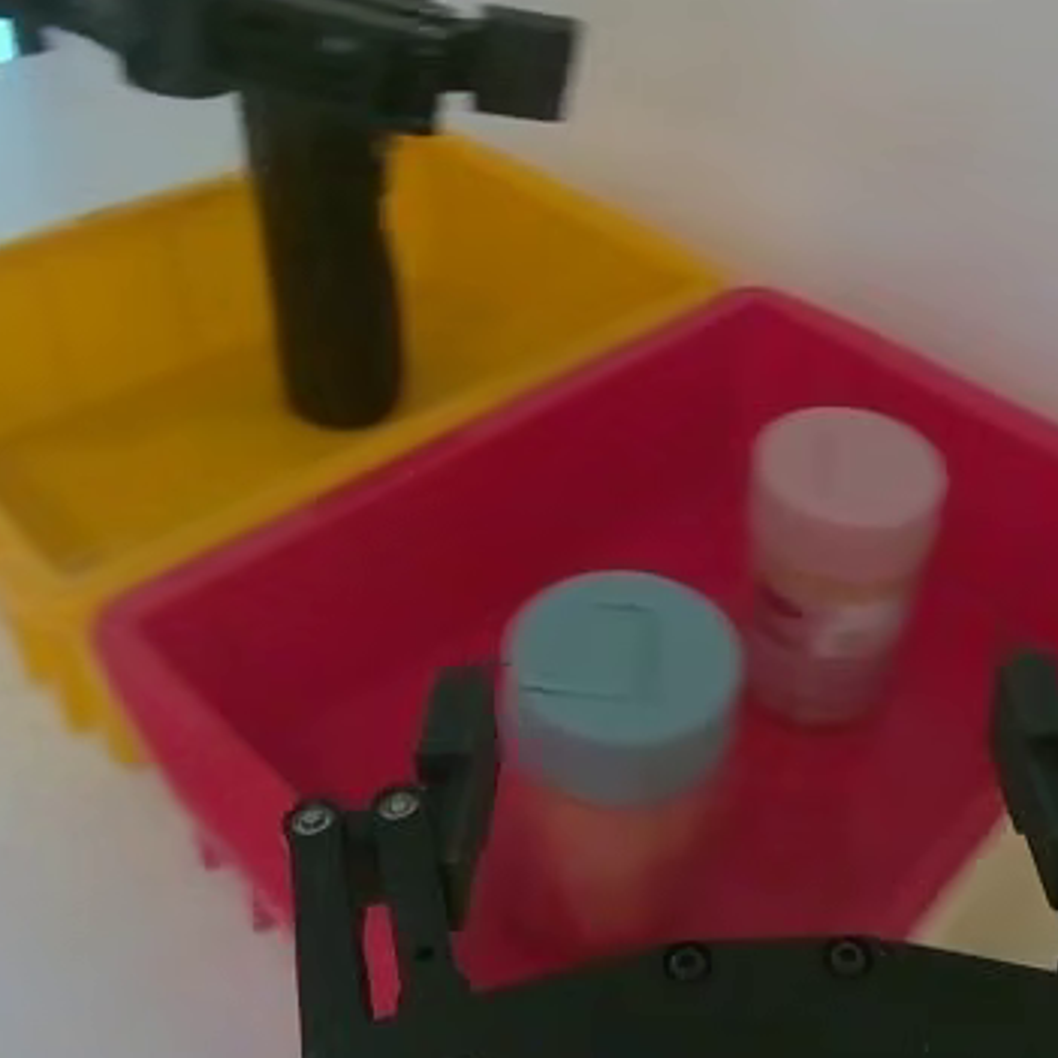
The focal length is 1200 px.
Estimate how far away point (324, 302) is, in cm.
40.1
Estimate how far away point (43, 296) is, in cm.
40.1
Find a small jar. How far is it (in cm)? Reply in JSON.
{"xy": [845, 507], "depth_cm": 29.8}
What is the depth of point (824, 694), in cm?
33.2
